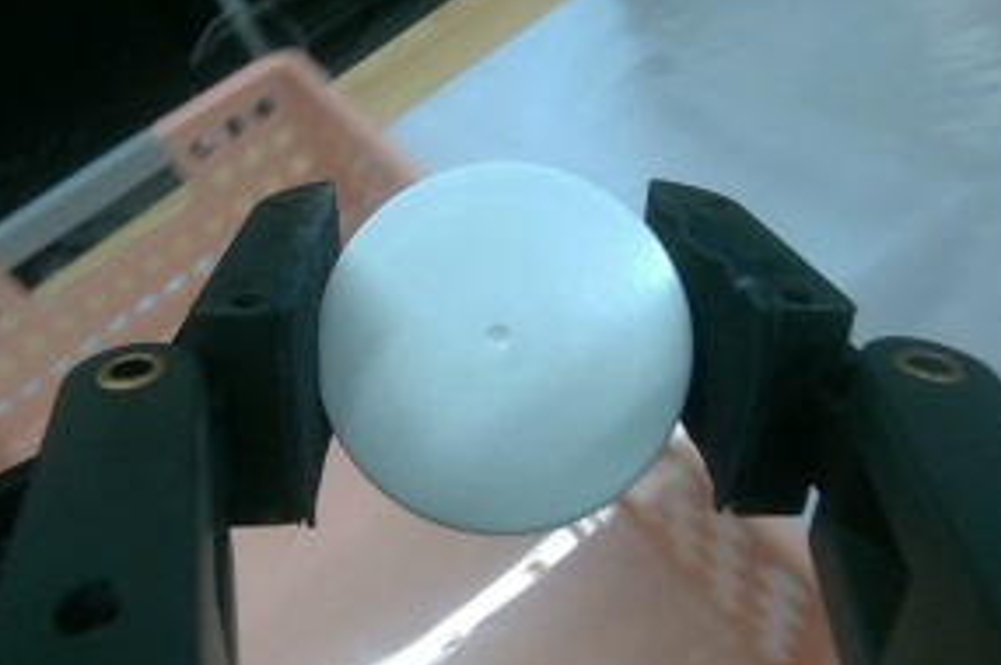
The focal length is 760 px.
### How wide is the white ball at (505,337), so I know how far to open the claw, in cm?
I'd put it at 4.5 cm.

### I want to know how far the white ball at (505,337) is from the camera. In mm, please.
Depth: 90 mm.

